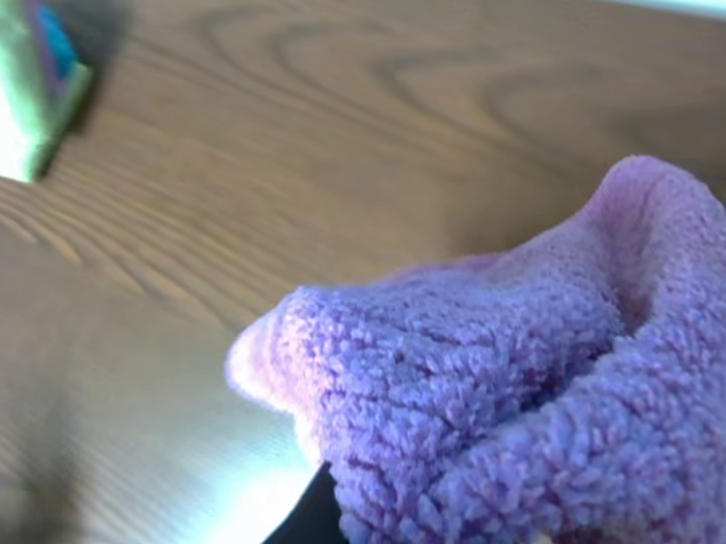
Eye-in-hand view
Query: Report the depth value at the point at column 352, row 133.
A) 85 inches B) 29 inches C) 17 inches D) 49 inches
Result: C
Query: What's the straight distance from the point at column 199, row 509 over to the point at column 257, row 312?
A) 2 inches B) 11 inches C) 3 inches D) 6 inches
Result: D
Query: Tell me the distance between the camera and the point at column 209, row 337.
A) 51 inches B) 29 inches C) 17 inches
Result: C
